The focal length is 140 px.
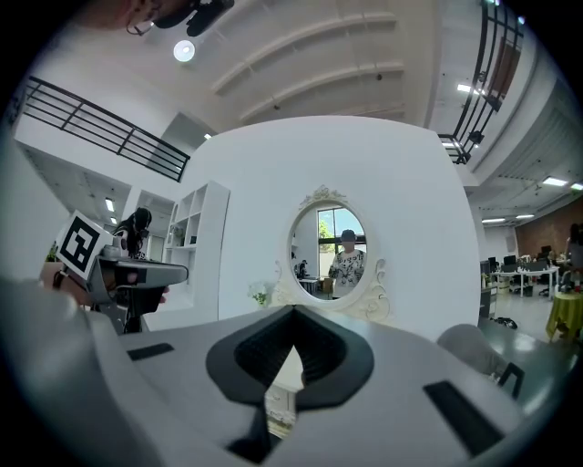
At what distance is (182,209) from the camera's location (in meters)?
1.483

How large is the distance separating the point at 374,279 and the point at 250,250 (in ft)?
2.775

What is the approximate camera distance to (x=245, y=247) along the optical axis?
1.064 metres

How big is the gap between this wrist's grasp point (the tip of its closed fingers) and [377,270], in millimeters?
663

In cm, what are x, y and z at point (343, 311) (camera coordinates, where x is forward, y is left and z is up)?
(63.0, -26.3, -38.3)

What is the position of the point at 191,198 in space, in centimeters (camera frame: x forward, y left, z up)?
(143.0, 122.8, 46.7)

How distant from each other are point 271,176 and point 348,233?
787 mm

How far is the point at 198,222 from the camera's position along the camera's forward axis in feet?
4.123

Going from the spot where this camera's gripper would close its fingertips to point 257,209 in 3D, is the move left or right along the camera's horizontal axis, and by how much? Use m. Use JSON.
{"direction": "left", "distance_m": 0.278}

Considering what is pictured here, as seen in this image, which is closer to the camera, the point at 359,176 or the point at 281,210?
the point at 359,176

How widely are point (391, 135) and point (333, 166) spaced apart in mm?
498

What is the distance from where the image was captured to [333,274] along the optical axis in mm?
726

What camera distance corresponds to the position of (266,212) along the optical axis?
103.1cm

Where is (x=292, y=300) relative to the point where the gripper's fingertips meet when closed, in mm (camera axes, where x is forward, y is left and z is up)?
(662, -10, -324)

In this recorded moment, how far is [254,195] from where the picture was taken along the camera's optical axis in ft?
3.759

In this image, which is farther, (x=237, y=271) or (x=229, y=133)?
(x=229, y=133)

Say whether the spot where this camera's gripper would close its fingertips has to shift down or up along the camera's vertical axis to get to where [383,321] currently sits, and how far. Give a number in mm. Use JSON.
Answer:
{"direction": "down", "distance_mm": 356}

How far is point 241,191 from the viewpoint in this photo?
125.2 cm

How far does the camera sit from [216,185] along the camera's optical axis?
4.075ft

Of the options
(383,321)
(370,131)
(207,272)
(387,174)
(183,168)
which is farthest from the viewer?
(183,168)

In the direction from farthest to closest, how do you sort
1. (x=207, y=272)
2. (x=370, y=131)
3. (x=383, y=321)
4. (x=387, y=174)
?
(x=207, y=272) > (x=370, y=131) > (x=387, y=174) > (x=383, y=321)

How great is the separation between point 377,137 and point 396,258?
0.833 metres

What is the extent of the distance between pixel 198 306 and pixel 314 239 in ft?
3.674

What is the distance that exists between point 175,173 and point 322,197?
3842 mm

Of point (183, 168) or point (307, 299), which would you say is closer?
point (307, 299)

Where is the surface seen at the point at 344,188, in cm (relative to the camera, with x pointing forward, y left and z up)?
(78.1, -31.8, 29.3)

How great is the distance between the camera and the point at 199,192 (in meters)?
1.304
